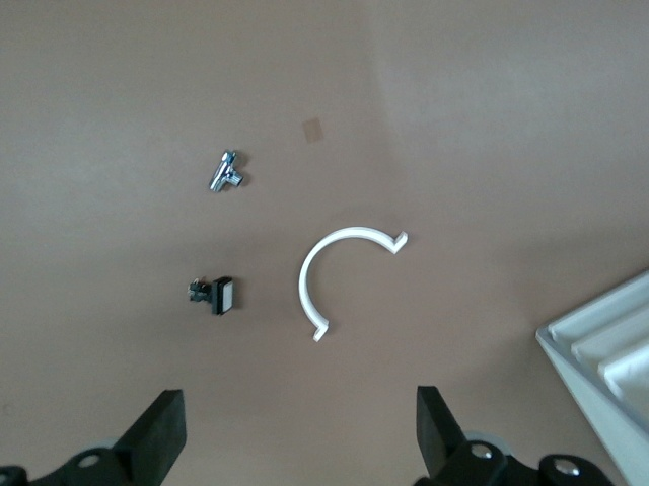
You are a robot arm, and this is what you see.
<question>Out of point column 389, row 471 and point column 433, row 140, which one is the farther away?</question>
<answer>point column 389, row 471</answer>
<question>How far does point column 307, row 185 lie from the point of view of this shot, in cm? Leave out the unit.</question>
<answer>55.2</answer>
<question>Compute the depth of point column 313, row 236 in camera coordinates. Answer in cm. Leave out the unit.</question>
<answer>56.6</answer>
<question>What's the z-distance of point column 389, row 281 from the camera, in cm? Leave out the unit.</question>
<answer>57.2</answer>
<question>depth of point column 184, row 174
Answer in cm. Leave out the unit.</question>
<answer>56.1</answer>
<question>How far into the scene is point column 92, row 193, counting from the camera, in cm? Leave out the unit.</question>
<answer>57.6</answer>
